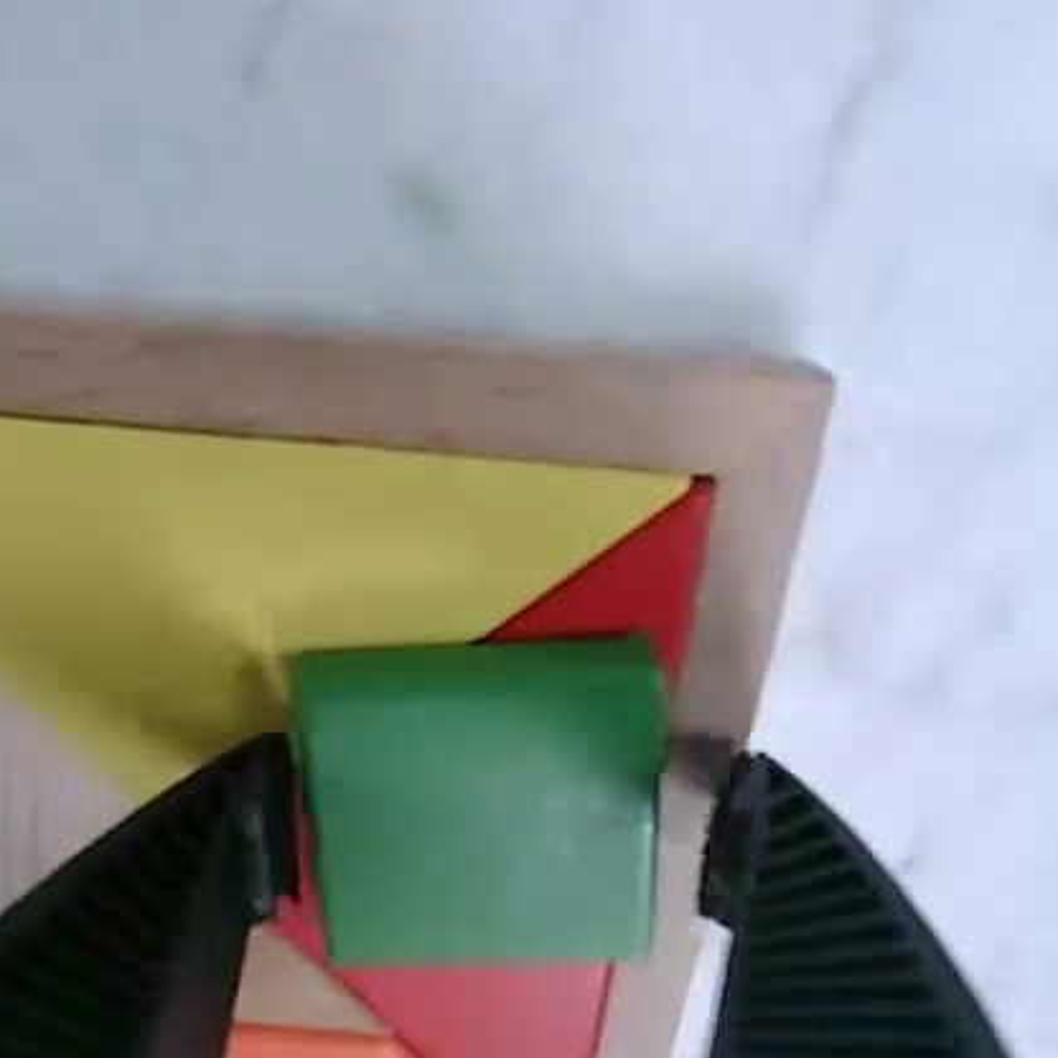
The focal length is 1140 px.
**For a two-finger grasp, how wide is the green square? No need to be exact.**
36 mm

**Could you estimate how far the red triangle @ (x=504, y=1031) is from the camera? No need to be exact.**
143 mm

**How far apart, point to point, are the green square @ (x=481, y=776) and the red triangle @ (x=504, y=1031)? No need to be exact.**
42 mm

**I'd like the distance from the camera to the green square. No need to be exact.**
119 mm

